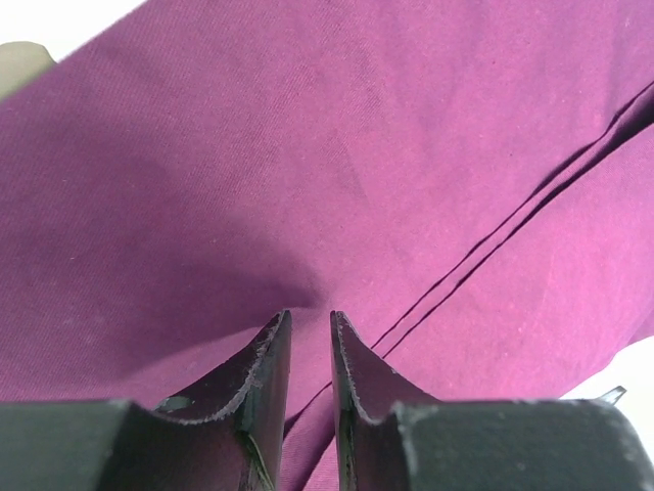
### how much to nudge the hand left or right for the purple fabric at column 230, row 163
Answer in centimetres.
2.0 left

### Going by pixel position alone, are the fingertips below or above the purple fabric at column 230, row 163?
below

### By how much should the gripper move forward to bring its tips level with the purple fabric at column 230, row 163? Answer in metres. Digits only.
0.011

